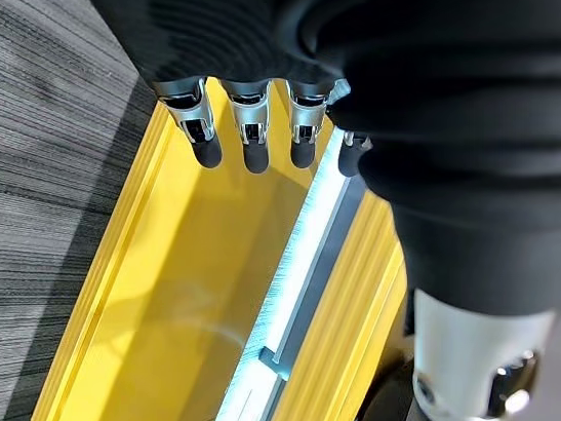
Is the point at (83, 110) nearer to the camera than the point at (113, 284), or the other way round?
The point at (113, 284).
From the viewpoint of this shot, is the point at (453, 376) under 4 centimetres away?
No.
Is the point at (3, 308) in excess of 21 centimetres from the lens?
Yes.
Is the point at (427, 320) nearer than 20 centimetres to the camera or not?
Yes.
